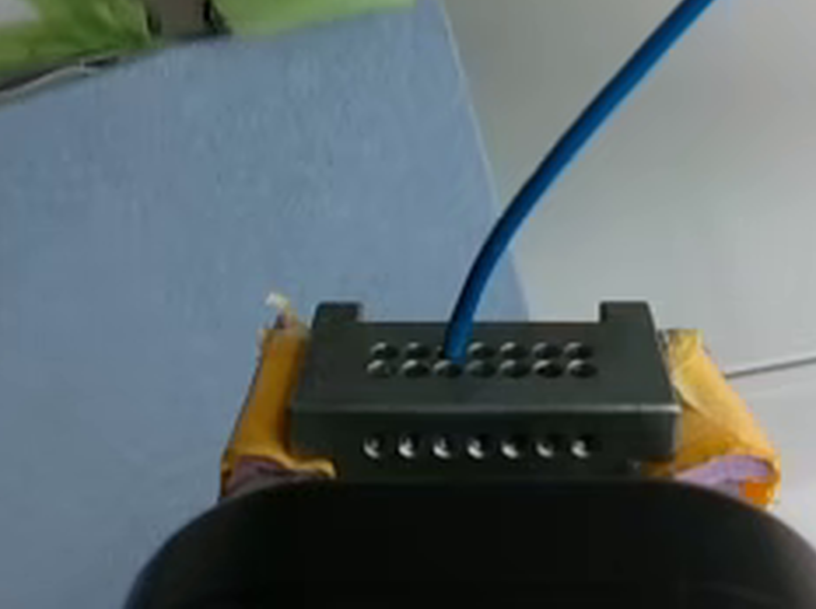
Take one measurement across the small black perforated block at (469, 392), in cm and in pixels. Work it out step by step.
Real span ≈ 4.0 cm
Endpoints: (295, 392), (674, 392)
Span in the image = 674 − 295 = 379 px
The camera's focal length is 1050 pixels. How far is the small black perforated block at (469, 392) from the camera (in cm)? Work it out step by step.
Distance = focal length × real span ÷ span in the image = 1050 × 4.0 ÷ 379 = 11.1 cm
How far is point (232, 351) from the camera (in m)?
0.623
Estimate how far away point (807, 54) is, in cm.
92.0
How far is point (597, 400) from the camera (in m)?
0.109
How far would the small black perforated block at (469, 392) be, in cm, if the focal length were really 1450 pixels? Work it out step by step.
Distance = focal length × real span ÷ span in the image = 1450 × 4.0 ÷ 379 = 15.3 cm
